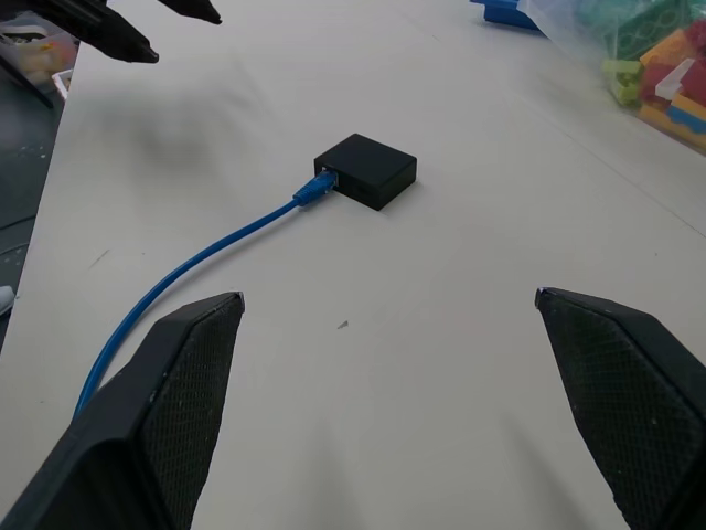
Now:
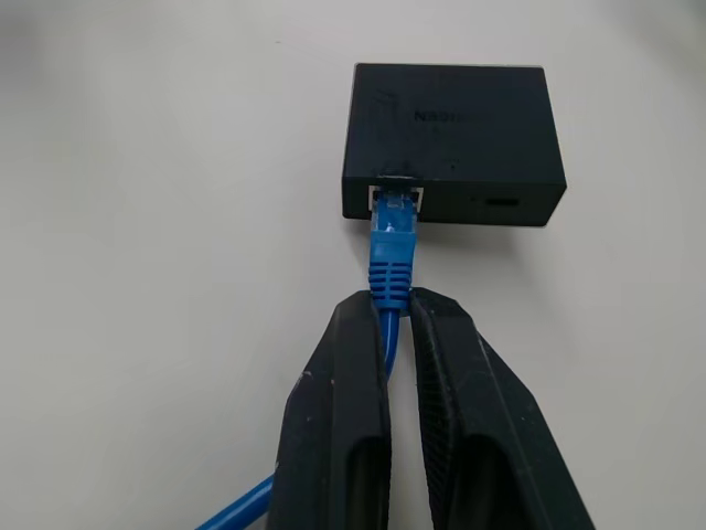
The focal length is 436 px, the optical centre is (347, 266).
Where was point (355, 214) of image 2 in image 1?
[353, 194]
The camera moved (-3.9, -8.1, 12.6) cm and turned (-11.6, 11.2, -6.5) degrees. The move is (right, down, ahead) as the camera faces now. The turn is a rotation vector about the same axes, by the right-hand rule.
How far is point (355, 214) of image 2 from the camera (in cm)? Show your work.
In image 1: (353, 194)
Lens distortion: small
Corrected for the turn = (353, 194) rotated by (11.6, -11.2, 6.5) degrees = (279, 93)
Parallax in y = 93 - 214 = -121 px
Pixels from centre = 93 - 266 = -173 px
Depth = (focal length * move down - pixels from centre * move ahead) / parallax = (436 * (-8.1) - (-173) * 12.6) / (-121) = (-3531.6 - (-2179.8)) / (-121) = -1351.8 / (-121) = 11.2 cm
